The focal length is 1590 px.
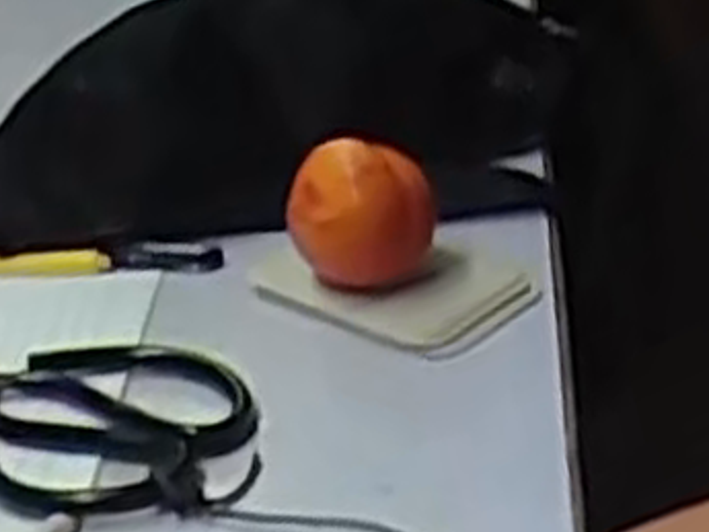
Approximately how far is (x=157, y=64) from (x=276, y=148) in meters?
0.066

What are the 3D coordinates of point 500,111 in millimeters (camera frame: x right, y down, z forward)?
(69, -73, 761)

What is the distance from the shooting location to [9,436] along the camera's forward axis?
56.9 cm

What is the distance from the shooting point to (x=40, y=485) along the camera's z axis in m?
0.542

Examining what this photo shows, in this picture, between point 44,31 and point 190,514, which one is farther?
point 44,31

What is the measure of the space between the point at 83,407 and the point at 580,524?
0.616ft

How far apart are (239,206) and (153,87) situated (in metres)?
0.065

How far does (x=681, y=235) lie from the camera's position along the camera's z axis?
2073mm

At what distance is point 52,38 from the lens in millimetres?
1172

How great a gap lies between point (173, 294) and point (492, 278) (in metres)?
0.135

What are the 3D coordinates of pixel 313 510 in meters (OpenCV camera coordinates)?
(-0.013, 0.080, 0.516)

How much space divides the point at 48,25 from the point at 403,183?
2.041ft

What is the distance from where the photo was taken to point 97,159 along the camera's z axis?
68.6 centimetres

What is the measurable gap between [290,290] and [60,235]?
0.349ft

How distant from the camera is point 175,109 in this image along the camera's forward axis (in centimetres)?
70.2

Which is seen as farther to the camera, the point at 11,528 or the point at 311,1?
the point at 311,1

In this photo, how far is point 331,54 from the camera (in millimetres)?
727

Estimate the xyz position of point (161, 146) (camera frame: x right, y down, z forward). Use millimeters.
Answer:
(-85, -52, 696)

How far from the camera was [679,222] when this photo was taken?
6.745 ft

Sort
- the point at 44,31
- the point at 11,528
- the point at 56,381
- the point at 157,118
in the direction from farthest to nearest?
the point at 44,31, the point at 157,118, the point at 56,381, the point at 11,528

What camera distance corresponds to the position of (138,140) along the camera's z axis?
0.694m

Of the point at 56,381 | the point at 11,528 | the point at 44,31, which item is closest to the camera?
the point at 11,528

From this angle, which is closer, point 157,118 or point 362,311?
point 362,311
